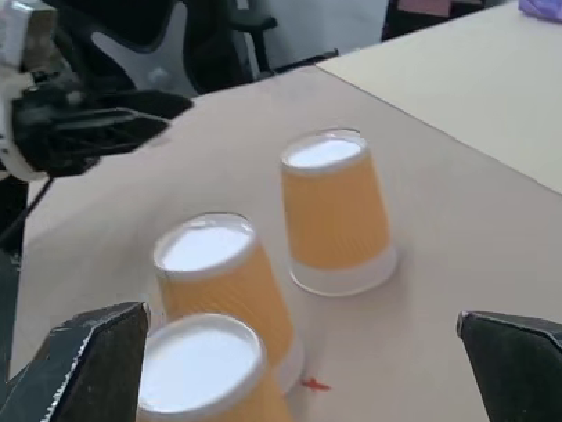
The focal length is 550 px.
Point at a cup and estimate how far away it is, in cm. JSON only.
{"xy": [343, 255], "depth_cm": 32.9}
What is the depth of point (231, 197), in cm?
49.1
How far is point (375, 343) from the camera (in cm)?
30.7
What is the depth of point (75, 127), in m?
0.361
